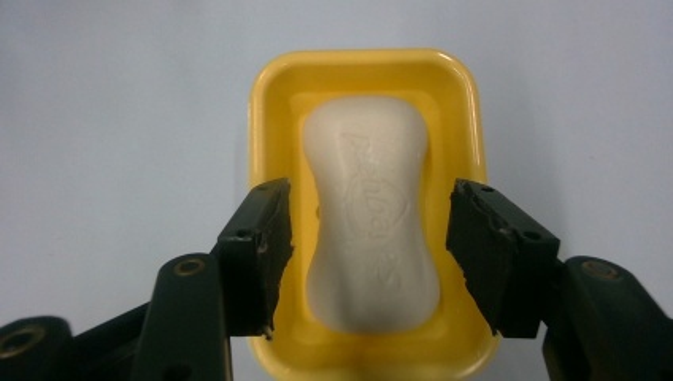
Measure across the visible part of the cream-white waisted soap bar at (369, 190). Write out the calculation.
Actual size ≈ 9.0 cm
Edge pixels: (366, 94), (374, 332)
Size in pixels = √((374 − 366)² + (332 − 94)²) = 238 px
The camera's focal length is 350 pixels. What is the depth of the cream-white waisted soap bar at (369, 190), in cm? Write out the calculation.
Depth = focal length × actual size ÷ size in pixels = 350 × 9.0 ÷ 238 = 13.2 cm
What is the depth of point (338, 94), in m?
0.157
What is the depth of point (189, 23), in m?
0.181
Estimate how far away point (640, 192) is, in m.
0.174
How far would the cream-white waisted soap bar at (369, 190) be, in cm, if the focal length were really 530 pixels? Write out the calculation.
Depth = focal length × actual size ÷ size in pixels = 530 × 9.0 ÷ 238 = 20.0 cm
